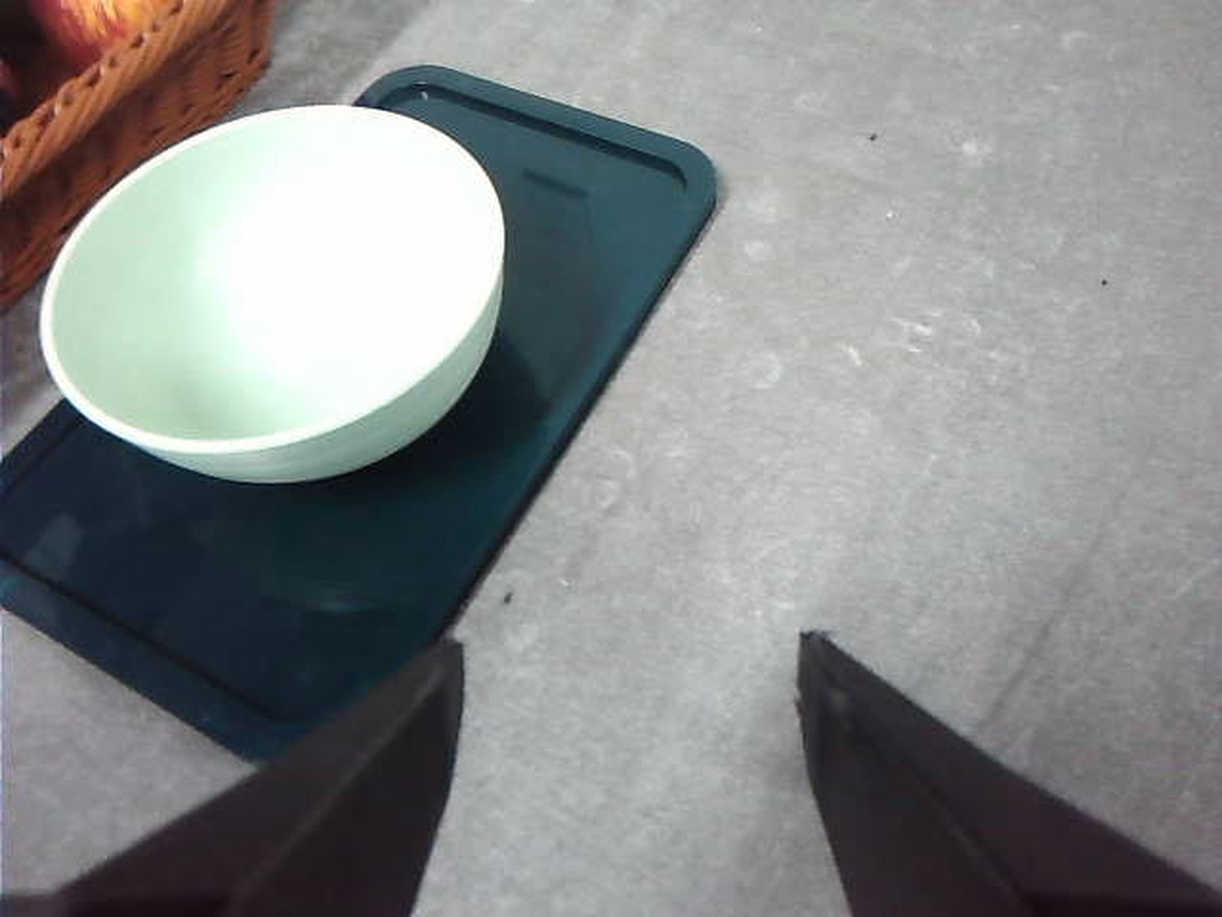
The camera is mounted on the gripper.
Measured from the tray at column 249, row 606, is the red apple at column 79, row 33 up or down in the camera frame? Answer: Up.
To get the basket at column 172, row 77 to the tray at column 249, row 606, which way does it have to go in the frame: down or up? Answer: Down.
To get to the bowl at column 270, row 306, what vertical direction in the photo does the red apple at column 79, row 33 need to move in? Answer: Down.
quick one: does the red apple at column 79, row 33 move right or left to get to the bowl at column 270, row 306? Answer: Right.
Is the bowl at column 270, row 306 less broad than 0.2 metres? Answer: Yes.
